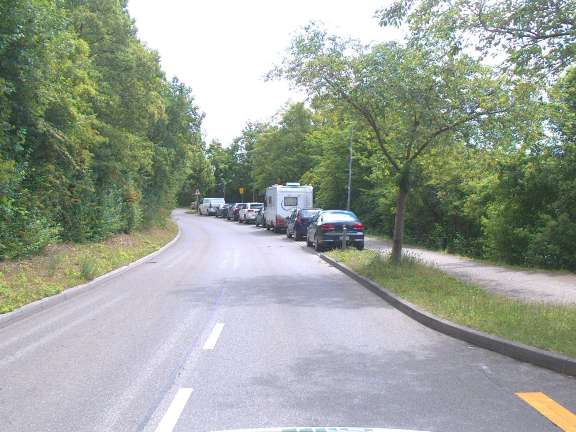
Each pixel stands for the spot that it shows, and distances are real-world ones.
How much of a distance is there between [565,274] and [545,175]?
13.6 feet

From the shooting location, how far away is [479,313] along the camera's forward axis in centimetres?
783

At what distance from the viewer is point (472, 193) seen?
72.8 feet

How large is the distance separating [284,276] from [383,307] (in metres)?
4.80

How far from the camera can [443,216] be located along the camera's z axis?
2594 cm

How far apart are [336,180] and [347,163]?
167 centimetres

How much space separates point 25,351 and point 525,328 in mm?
5770

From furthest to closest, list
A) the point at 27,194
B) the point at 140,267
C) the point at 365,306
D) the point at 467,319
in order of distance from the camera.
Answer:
1. the point at 140,267
2. the point at 27,194
3. the point at 365,306
4. the point at 467,319

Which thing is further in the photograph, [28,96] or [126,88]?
[126,88]

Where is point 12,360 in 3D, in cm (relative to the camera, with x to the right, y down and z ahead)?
(-285, 142, 605)

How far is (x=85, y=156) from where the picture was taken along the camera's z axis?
1522 cm

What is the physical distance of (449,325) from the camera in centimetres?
741

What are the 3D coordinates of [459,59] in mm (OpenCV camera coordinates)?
(2047, -1784, 6909)

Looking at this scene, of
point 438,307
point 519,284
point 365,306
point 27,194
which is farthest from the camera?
point 27,194

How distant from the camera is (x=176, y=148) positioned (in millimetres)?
28688

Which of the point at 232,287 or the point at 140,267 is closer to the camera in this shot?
the point at 232,287

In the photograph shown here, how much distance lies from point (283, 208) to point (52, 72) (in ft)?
75.5

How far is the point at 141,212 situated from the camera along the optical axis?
27.0 meters

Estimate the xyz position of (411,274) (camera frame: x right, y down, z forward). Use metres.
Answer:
(2.60, 1.18, 12.26)

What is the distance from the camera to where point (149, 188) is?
29519 millimetres

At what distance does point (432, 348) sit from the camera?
662cm

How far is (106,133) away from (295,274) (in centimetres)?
778
